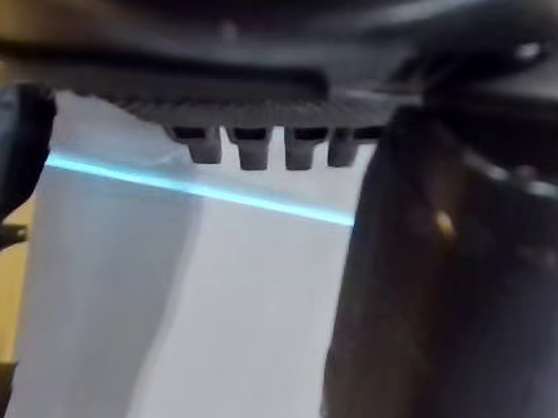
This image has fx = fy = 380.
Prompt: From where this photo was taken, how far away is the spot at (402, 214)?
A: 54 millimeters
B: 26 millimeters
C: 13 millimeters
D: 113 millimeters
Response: A

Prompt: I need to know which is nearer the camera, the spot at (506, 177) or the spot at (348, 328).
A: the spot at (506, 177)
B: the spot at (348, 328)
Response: A

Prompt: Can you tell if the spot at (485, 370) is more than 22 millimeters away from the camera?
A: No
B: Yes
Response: B

